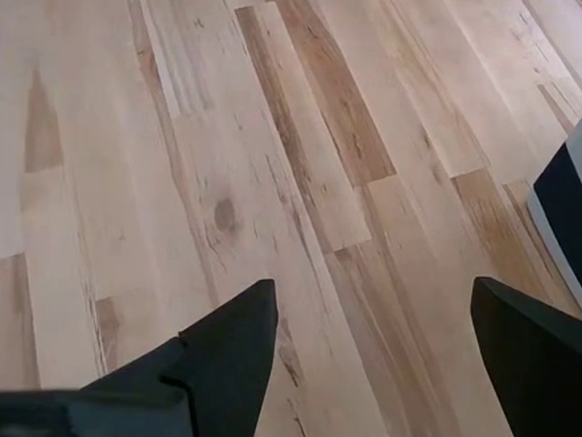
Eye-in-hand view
**Question:** Depth ordering question: the surface at (577,399) in front of the surface at (238,46) relative to the camera? True or false?
**Answer:** true

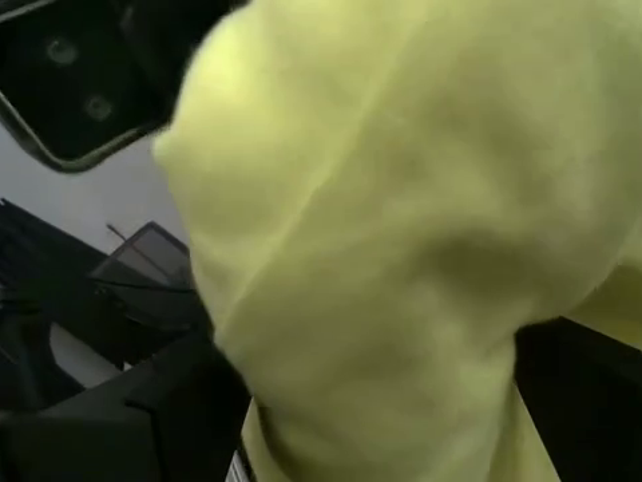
**Question:** Depth ordering question: the surface at (66,362) in front of the surface at (63,86) relative to the camera? True or false?
**Answer:** false

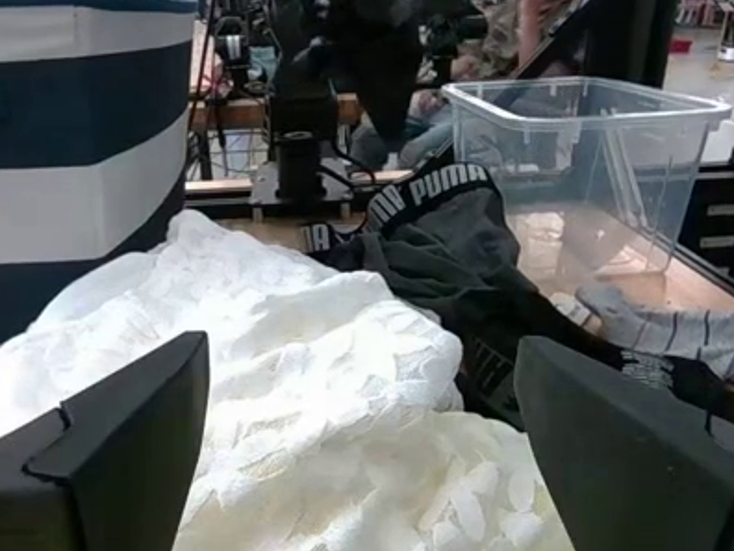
**Question:** Depth ordering question: the surface at (571,457) in front of the surface at (608,255) relative to the camera? True or false?
**Answer:** true

